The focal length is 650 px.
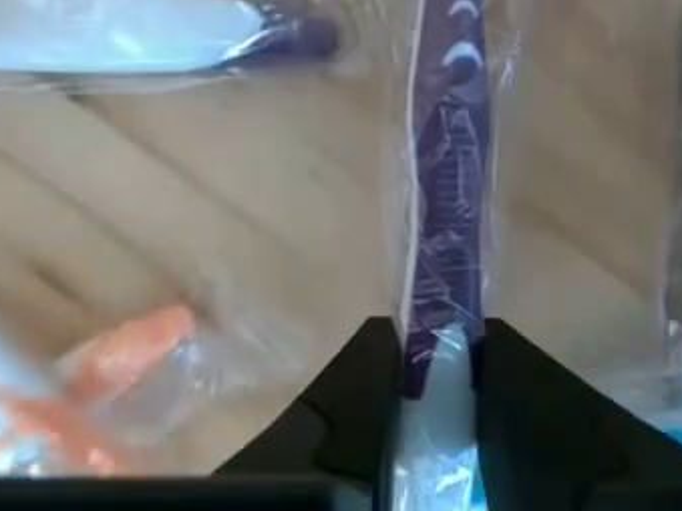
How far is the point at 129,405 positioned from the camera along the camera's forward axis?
0.133 meters

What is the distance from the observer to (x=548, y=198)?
101 mm

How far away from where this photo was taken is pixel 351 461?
0.201 feet

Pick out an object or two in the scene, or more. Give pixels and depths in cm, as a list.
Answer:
- purple toothbrush (439,212): 9.6 cm

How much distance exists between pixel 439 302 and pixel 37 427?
89mm

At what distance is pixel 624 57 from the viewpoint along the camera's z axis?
9.0 centimetres

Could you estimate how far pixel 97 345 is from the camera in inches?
5.04

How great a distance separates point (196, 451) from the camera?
136mm

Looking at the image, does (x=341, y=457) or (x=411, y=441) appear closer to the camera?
(x=341, y=457)

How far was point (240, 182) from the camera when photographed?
10.9cm

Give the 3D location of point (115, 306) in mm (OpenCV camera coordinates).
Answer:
(-42, 10, 125)

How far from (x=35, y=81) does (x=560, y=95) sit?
8.4 centimetres

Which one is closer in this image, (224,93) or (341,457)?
(341,457)

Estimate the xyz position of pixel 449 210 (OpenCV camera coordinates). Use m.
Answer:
(0.016, -0.007, 0.096)

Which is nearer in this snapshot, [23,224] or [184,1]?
[184,1]

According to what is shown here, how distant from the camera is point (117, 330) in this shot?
0.126 metres

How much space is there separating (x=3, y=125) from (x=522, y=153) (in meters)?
0.087

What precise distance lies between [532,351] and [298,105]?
0.168ft
